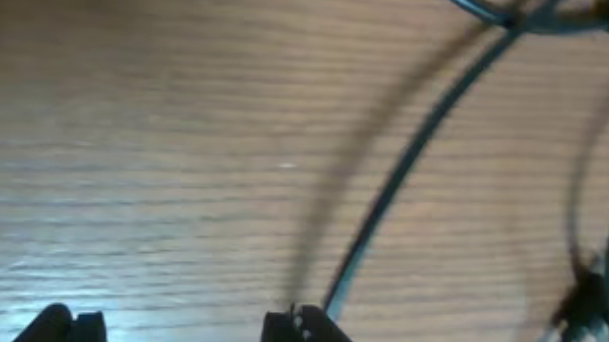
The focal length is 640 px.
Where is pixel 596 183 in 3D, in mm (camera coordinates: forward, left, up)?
(242, -98, -3)

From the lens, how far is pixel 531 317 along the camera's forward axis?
238 millimetres

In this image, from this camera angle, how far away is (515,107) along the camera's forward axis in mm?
219

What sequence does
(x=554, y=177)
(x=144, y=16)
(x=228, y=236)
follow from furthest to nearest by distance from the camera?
(x=554, y=177) > (x=228, y=236) > (x=144, y=16)

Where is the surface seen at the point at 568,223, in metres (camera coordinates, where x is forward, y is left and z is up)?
(0.239, -0.088, -0.017)

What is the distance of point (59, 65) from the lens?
0.147m

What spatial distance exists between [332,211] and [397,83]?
42 millimetres

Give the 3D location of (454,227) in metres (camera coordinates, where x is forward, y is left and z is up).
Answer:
(0.215, -0.046, -0.017)

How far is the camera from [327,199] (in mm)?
190

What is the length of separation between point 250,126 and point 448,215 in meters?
0.075

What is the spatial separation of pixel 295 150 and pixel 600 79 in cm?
11.7

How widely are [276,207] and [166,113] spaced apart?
0.139 ft

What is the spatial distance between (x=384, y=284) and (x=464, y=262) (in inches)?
1.20

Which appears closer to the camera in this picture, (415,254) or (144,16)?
(144,16)

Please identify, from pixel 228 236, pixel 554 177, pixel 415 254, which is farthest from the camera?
pixel 554 177

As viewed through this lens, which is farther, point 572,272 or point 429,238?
point 572,272

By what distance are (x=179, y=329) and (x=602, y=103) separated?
0.162 meters

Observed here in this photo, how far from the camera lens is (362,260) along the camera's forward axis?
0.656 feet

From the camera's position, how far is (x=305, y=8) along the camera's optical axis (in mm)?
176

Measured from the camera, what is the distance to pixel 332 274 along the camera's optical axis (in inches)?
7.71

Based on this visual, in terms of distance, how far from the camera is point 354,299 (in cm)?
20.1

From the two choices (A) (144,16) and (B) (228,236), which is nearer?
(A) (144,16)

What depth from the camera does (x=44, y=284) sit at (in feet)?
0.506
